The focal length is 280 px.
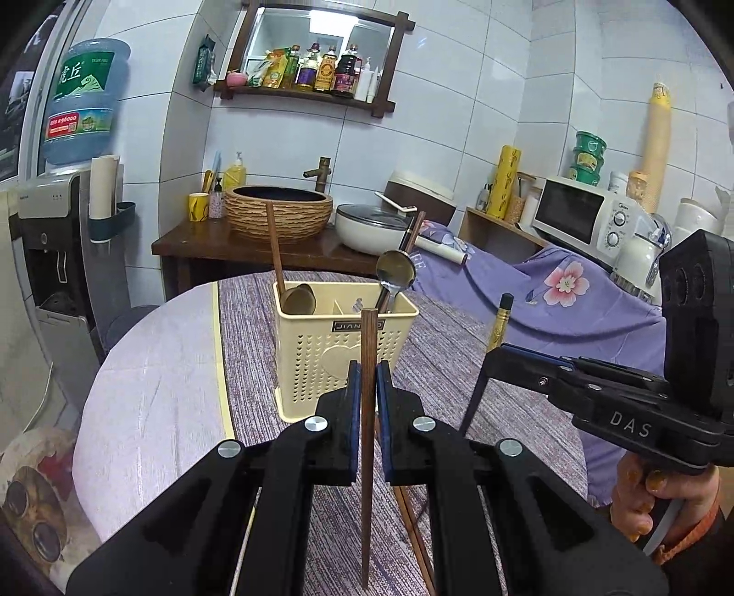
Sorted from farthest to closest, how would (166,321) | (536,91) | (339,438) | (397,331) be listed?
(536,91), (166,321), (397,331), (339,438)

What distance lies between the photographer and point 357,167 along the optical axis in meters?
1.15

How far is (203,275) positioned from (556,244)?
130.8 centimetres

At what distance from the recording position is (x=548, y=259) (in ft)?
2.64

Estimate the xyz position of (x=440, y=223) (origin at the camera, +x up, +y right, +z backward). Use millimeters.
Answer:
(288, 290, -1075)

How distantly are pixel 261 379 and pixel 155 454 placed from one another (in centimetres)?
18.1

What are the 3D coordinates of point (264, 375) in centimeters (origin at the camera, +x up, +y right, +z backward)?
(-11.0, -14.3, -36.2)

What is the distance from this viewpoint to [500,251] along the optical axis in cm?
126.9

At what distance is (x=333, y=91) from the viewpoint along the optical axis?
88.4 cm

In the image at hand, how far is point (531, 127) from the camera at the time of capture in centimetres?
106.3

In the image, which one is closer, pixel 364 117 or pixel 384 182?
pixel 364 117

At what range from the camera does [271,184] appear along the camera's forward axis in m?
1.11

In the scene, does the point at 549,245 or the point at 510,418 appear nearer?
the point at 510,418

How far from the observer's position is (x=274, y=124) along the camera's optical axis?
3.230 ft

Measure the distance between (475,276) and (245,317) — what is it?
69.8cm

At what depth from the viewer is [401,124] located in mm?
1093

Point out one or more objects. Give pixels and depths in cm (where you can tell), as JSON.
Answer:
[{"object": "woven basin", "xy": [277, 213]}, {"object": "water dispenser", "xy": [49, 239]}, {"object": "purple floral cover", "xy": [549, 299], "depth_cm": 75.4}, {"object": "brown wooden chopstick", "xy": [369, 439]}, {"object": "wooden spoon", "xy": [294, 299], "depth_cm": 27.0}, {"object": "cream perforated utensil holder", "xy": [341, 356], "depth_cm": 27.8}]

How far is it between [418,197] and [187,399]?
0.98 metres
